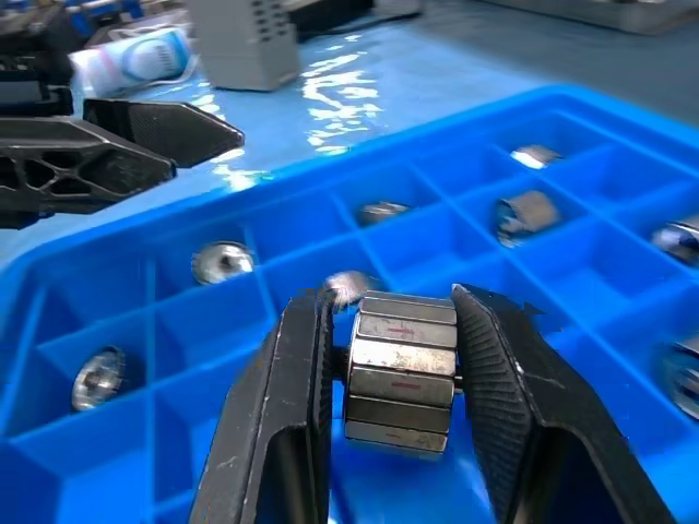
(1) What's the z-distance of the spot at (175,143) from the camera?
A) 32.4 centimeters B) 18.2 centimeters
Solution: B
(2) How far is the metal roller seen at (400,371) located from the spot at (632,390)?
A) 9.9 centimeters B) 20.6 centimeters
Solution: A
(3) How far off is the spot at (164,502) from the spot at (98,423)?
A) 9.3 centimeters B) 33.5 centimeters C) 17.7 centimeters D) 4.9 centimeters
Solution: D
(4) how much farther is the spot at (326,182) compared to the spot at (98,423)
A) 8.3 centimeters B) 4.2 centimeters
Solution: A
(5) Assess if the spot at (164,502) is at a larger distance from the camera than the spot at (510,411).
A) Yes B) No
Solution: A
